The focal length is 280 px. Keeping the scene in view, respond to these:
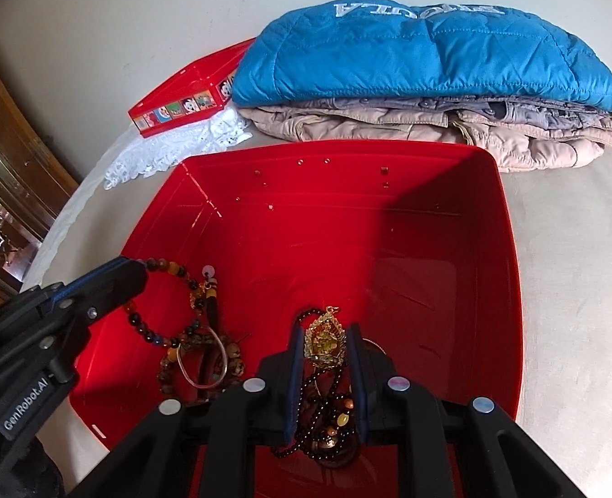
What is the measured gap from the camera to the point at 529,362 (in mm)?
119

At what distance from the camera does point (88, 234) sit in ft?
1.208

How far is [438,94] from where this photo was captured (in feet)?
0.711

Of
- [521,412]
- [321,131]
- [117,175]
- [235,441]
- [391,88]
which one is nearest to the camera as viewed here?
[235,441]

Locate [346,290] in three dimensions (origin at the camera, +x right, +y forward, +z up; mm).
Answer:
(28, 188, -29)

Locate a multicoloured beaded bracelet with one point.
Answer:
[174,270]

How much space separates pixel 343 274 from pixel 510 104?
230 mm

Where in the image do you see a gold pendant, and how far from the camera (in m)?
(325,345), 0.125 m

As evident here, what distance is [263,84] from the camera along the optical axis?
0.912 ft

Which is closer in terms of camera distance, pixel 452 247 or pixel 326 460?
pixel 326 460

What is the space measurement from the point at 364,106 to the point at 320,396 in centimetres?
27.0

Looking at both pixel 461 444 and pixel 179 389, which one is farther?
pixel 179 389

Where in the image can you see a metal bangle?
(201, 366)

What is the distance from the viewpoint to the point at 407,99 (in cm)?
25.1

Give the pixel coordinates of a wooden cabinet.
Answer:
(7, 141)

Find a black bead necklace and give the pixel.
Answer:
(320, 409)

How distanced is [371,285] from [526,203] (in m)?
0.153

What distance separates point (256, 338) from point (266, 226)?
3.92 inches

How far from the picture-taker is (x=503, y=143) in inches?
7.51

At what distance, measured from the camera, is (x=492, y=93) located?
18.9cm

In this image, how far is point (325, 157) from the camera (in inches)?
7.54

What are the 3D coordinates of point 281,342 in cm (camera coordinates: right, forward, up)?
(-1.7, 18.0, -6.3)
